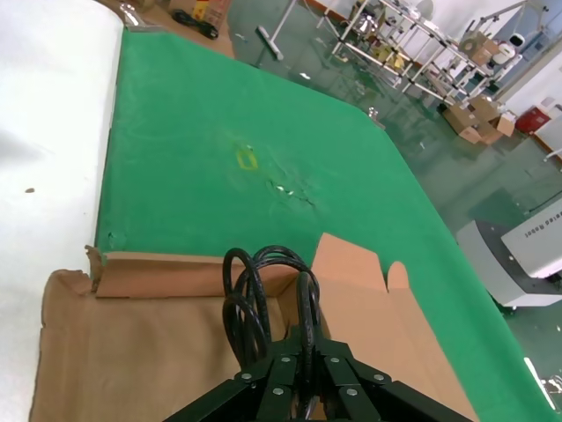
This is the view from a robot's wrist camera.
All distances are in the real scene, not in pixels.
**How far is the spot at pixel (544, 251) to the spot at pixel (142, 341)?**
228.1 cm.

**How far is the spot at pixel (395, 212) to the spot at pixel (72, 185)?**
48.6 cm.

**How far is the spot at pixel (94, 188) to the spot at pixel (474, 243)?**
210.9 cm.

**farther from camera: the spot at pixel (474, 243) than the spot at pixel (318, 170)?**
Yes.

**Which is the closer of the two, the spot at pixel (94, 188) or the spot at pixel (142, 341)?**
The spot at pixel (142, 341).

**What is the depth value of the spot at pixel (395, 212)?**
60.4 cm.

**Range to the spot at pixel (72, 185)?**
33.0 cm.

